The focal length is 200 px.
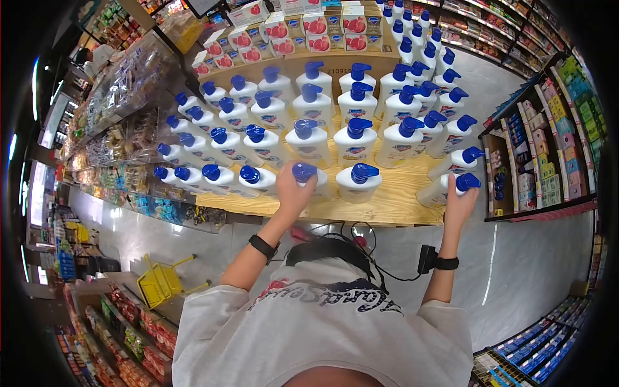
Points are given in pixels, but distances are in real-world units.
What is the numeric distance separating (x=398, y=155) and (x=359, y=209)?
205 millimetres

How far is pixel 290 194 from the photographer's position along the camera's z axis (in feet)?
1.369

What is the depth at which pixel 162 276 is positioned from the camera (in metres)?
1.014

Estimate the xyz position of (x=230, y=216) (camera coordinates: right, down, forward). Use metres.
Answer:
(-0.432, 0.132, 0.996)

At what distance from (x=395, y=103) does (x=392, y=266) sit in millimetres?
1327

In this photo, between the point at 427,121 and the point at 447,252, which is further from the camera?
the point at 427,121

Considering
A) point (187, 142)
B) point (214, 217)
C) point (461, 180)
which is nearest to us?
point (461, 180)

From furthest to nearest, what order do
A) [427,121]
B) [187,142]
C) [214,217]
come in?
[214,217], [187,142], [427,121]

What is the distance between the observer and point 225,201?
691mm

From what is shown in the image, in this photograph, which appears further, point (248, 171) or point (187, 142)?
point (187, 142)

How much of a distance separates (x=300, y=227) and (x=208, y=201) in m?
0.835

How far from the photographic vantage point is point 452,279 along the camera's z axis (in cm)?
33.1

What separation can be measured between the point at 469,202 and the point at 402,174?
0.281 m

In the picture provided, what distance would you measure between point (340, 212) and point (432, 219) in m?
0.311

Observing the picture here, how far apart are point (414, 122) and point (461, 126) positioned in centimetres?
18.3

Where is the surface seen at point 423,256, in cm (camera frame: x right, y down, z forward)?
(26.9, 15.4, 40.3)

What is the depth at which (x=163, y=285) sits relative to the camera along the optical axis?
100.0cm

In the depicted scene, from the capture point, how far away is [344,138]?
1.471 feet

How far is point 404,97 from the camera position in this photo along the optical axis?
0.410 m

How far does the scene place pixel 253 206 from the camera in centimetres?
65.4

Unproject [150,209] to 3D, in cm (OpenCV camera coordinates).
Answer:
(-110.5, 12.1, 103.4)

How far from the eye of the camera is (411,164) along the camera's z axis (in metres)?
0.601
